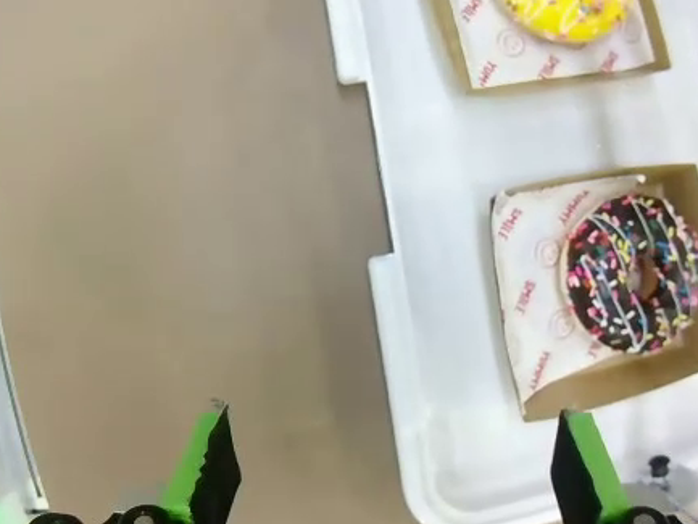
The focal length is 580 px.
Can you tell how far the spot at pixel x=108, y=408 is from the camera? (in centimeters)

I'd say 33.9 centimeters.

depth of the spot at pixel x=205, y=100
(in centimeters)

The camera is 33.4 centimeters from the spot at pixel x=205, y=100.

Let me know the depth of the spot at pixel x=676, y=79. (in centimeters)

It's 33.8 centimeters away.

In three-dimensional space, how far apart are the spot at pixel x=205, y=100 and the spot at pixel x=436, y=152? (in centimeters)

About 14.1 centimeters apart.

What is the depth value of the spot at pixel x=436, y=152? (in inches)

It's 13.1 inches away.

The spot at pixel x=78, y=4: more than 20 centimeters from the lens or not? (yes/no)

yes

